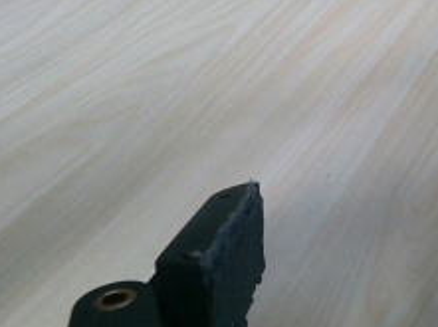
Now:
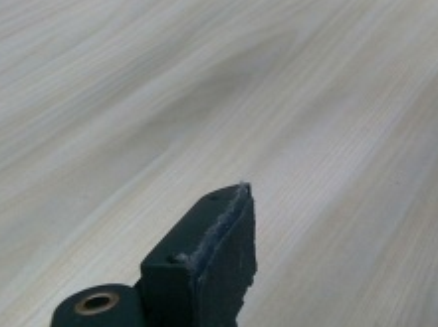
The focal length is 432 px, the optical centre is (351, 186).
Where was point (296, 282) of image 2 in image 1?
hidden
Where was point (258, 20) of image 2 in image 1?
[196, 16]
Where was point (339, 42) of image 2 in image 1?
[278, 35]
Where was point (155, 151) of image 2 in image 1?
[78, 152]
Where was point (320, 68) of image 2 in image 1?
[256, 62]
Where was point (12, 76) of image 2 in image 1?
out of view
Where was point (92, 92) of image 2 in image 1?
[15, 93]
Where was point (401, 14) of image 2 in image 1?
[343, 6]
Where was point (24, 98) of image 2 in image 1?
out of view
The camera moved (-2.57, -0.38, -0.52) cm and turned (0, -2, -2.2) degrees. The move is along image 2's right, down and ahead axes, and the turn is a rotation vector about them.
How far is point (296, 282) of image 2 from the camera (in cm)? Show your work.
Same point in image 1: hidden, so can't triangulate
Estimated depth ≈ 17.4 cm
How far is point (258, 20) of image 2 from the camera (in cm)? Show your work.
Same point in image 1: (196, 16)
Lens distortion: small
Corrected for the turn = (196, 16) rotated by (0, 2, 2.2) degrees = (219, 12)
Shift in x = 219 − 258 = -39 px
Pixels from centre = 219 − 351 = -132 px
Depth = (focal length × move right − pixels from centre × move ahead) ÷ shift = (432 × (-2.57) − (-132) × (-0.52)) ÷ (-39) = (-1110.24 − 68.64) ÷ (-39) = -1178.88 ÷ (-39) = 30.2 cm
